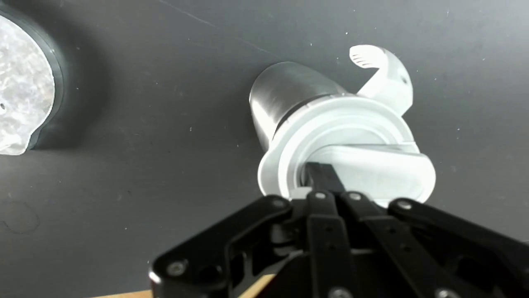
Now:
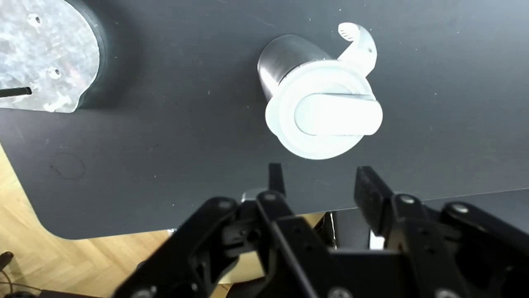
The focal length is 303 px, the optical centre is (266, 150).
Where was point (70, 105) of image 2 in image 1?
[19, 145]
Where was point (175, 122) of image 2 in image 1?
[150, 165]
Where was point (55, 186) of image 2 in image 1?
[1, 243]
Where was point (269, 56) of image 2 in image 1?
[263, 87]
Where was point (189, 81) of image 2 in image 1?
[167, 116]
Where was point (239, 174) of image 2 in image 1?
hidden
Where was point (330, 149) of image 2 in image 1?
hidden
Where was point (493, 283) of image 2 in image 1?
on the gripper
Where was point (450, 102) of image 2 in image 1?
[476, 138]
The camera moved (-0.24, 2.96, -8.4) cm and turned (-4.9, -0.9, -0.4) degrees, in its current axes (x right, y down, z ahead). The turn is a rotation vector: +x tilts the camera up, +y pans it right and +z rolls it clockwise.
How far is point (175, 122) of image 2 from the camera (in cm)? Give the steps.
Match in image 1: (150, 165)
Lens distortion: small
Corrected for the turn = (150, 165) rotated by (4.9, 0.9, 0.4) degrees = (155, 138)
Disparity in x = 155 - 175 = -20 px
Pixels from centre = 155 - 266 = -111 px
Depth = (focal length × move right - pixels from centre × move ahead) / disparity = (303 × (-0.24) - (-111) × (-8.4)) / (-20) = (-72.72 - 932.4) / (-20) = -1005.12 / (-20) = 50.3 cm
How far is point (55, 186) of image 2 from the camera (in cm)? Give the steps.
Match in image 1: (1, 243)
Lens distortion: small
Corrected for the turn = (1, 243) rotated by (4.9, 0.9, 0.4) degrees = (14, 213)
Disparity in x = 14 - 55 = -41 px
Pixels from centre = 14 - 266 = -252 px
Depth = (focal length × move right - pixels from centre × move ahead) / disparity = (303 × (-0.24) - (-252) × (-8.4)) / (-41) = (-72.72 - 2116.8) / (-41) = -2189.52 / (-41) = 53.4 cm
